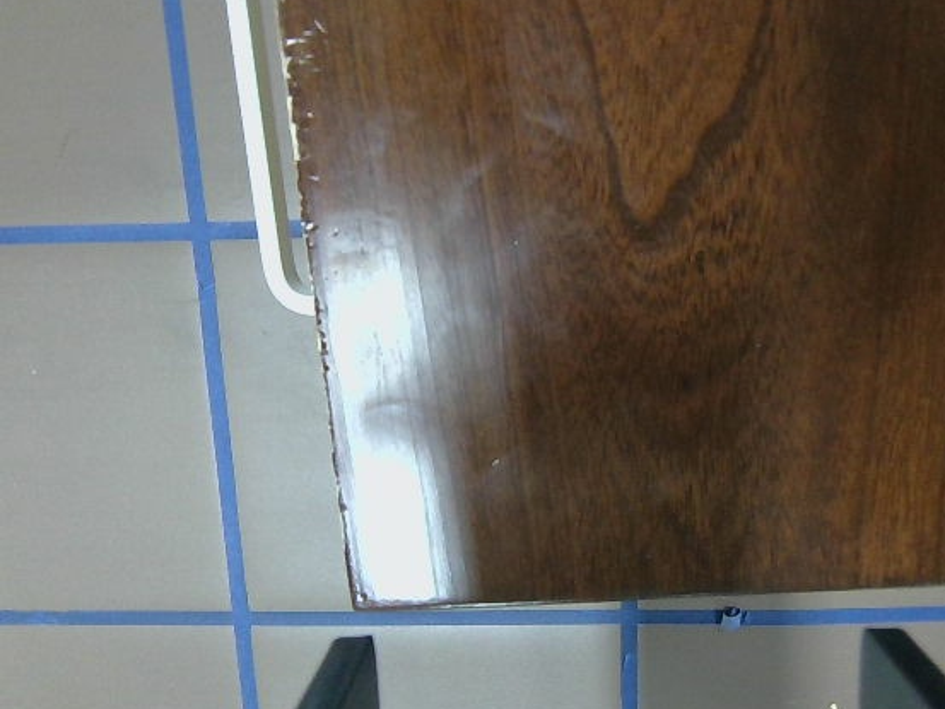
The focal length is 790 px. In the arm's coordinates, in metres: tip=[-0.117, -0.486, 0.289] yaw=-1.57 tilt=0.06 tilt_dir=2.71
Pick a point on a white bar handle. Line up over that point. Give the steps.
White bar handle: pixel (291, 289)
Going straight down, the gripper lands at: (599, 500)
Offset right in the image: about -0.111 m
Offset up in the image: about 0.064 m
Image right, in the arm's axes = (cos(yaw), sin(yaw)) = (cos(-1.57), sin(-1.57)) = (0.001, -1.000)
Image up, in the arm's axes = (-sin(yaw), cos(yaw)) = (1.000, 0.001)
Move = offset right * image right + offset up * image up = -0.111 * (0.001, -1.000) + 0.064 * (1.000, 0.001) = (0.064, 0.111) m
Goal = tip + move = (-0.117, -0.486) + (0.064, 0.111) = (-0.053, -0.375) m
Length of the move = sqrt(0.064^2 + 0.111^2) = 0.128 m
Already lined up (within 0.02 m)? 0.128 >= 0.02, so no
